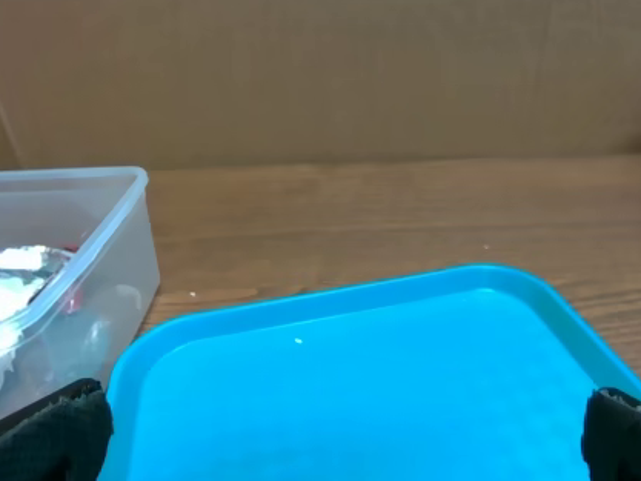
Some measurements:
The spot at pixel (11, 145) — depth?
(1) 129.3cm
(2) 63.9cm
(2)
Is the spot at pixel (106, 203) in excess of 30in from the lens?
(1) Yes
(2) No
(2)
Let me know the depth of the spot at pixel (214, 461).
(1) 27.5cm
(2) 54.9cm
(1)
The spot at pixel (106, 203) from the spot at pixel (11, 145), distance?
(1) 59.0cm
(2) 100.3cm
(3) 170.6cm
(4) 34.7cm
(4)
